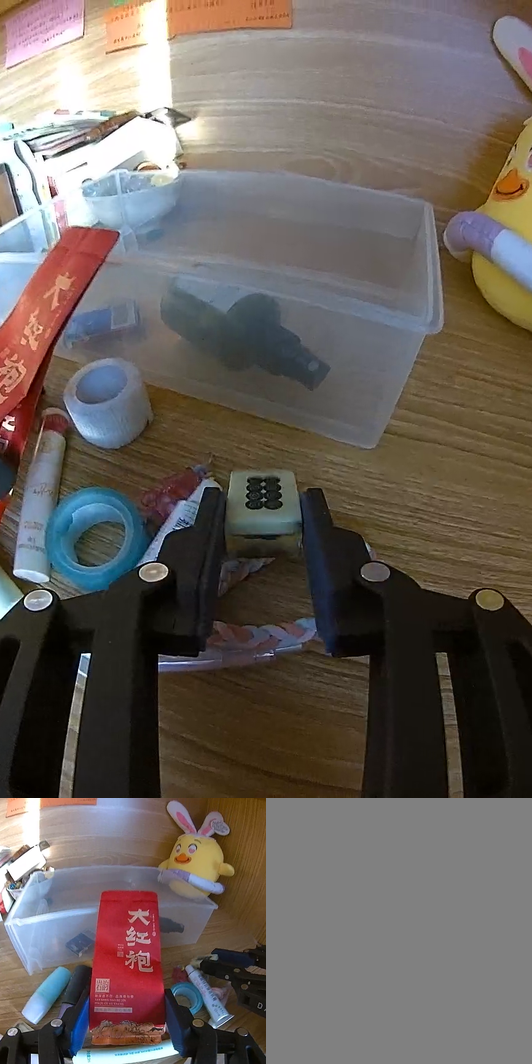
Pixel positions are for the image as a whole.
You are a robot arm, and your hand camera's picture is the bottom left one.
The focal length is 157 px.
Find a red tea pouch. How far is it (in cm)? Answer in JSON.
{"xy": [125, 946], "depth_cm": 12.3}
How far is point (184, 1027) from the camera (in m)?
0.073
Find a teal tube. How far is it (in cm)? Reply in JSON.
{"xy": [46, 995], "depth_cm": 13.8}
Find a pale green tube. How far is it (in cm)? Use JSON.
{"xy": [125, 1055], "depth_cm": 10.7}
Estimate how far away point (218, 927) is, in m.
0.293
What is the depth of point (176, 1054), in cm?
12.1
